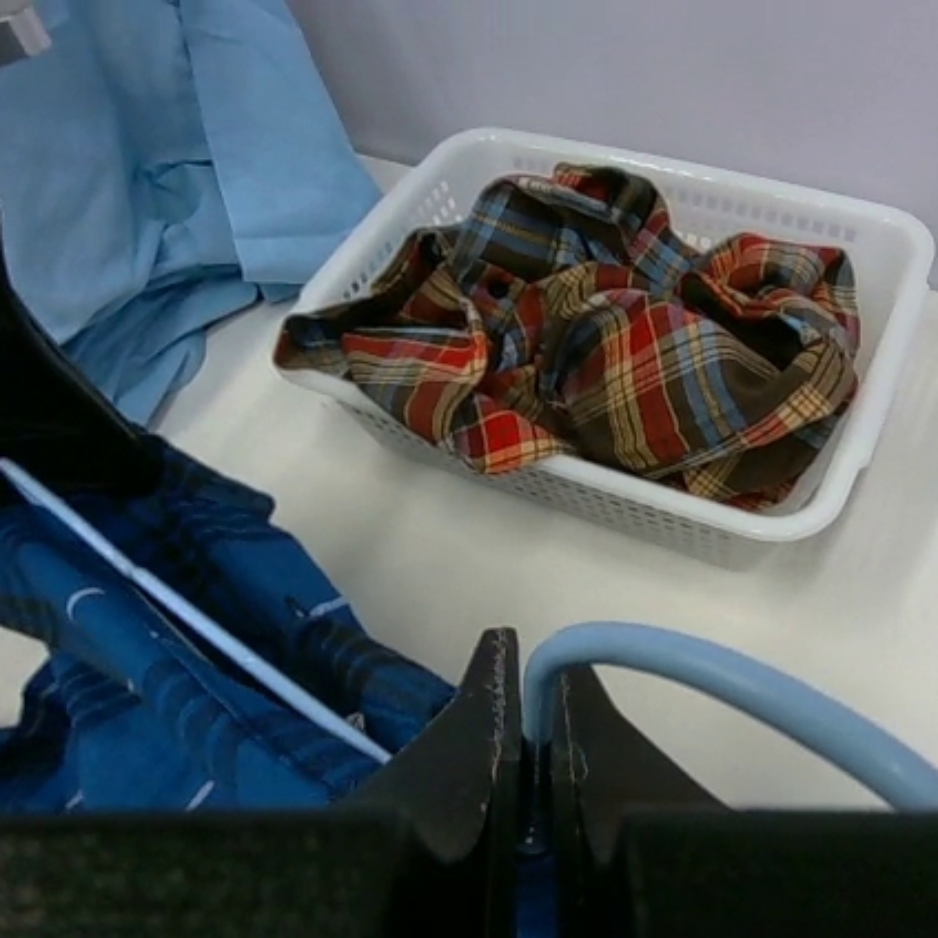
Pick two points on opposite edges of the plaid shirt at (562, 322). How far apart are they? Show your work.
True size ≈ 28.1 cm
Endpoints: (364, 297), (852, 359)
Size in pixels = √((852 - 364)² + (359 - 297)²) = 492 px
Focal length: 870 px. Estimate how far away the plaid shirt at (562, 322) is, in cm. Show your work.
Distance = focal length × true size / size in pixels = 870 × 28.1 / 492 = 49.7 cm
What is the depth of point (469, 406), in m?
0.464
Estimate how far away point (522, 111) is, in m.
0.710
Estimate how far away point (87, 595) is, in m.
0.258
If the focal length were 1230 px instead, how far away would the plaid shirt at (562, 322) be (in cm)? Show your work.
Distance = focal length × true size / size in pixels = 1230 × 28.1 / 492 = 70.2 cm
